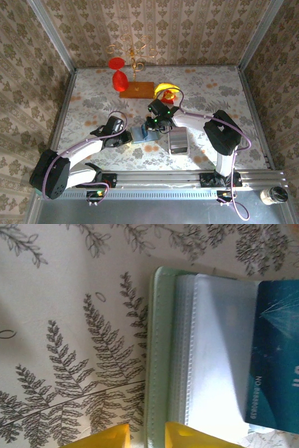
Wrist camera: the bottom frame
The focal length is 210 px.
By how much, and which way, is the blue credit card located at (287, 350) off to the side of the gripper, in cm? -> To line the gripper up with the blue credit card located at (287, 350), it needs to move 7.7 centimetres to the right.
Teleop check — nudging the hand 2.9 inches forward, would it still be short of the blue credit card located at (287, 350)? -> no
